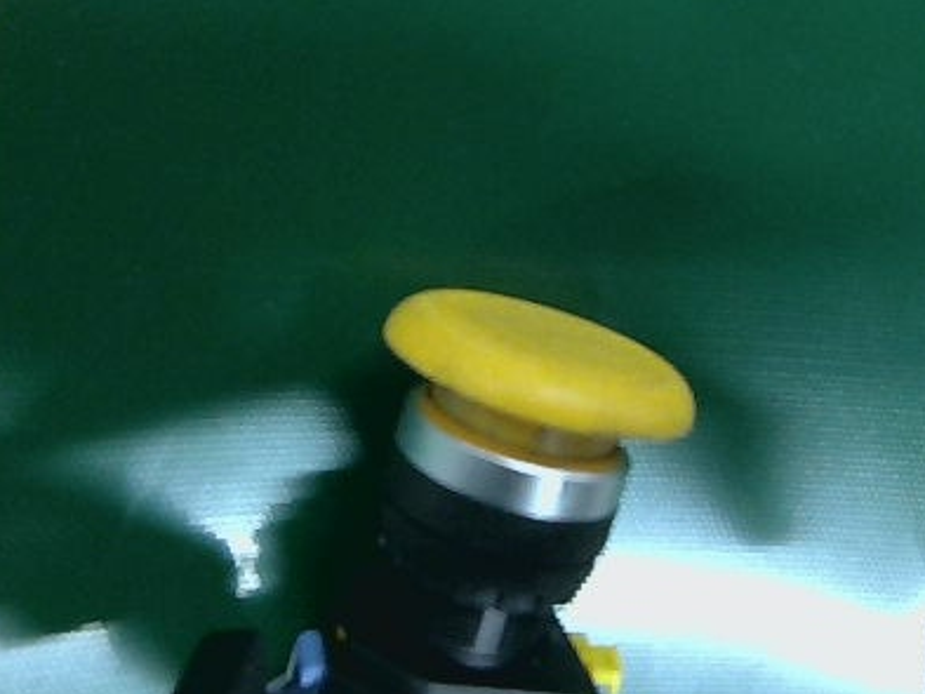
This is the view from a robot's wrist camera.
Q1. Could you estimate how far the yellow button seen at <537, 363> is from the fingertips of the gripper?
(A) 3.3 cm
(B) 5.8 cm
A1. B

